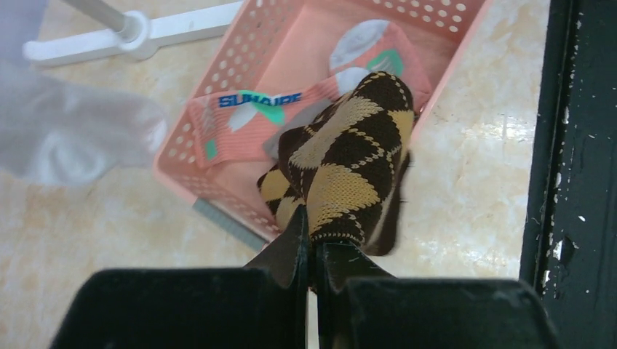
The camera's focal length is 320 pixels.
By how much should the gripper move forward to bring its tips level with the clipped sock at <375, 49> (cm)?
I'd say 23.3cm.
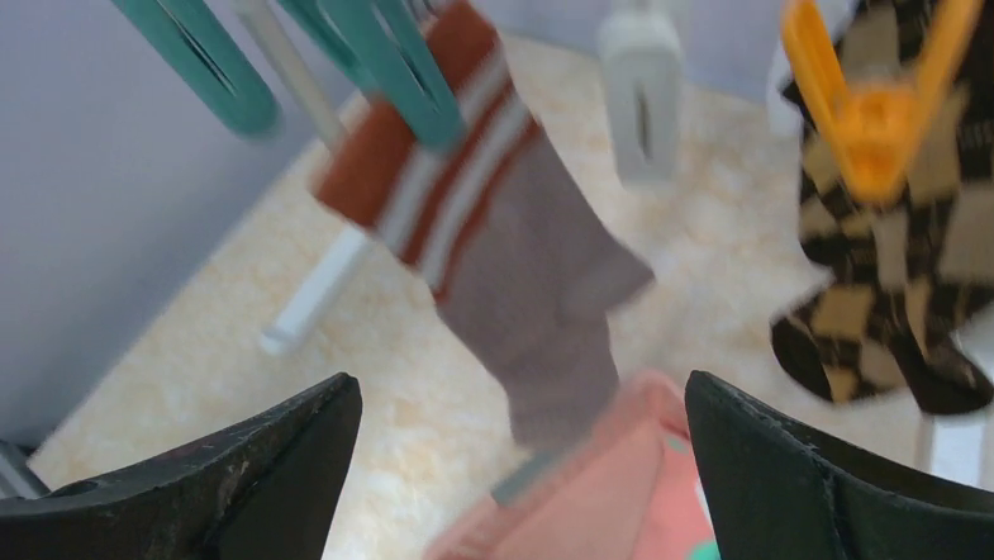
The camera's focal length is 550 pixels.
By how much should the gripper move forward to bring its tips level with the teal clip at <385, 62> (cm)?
I'd say 4.3cm.
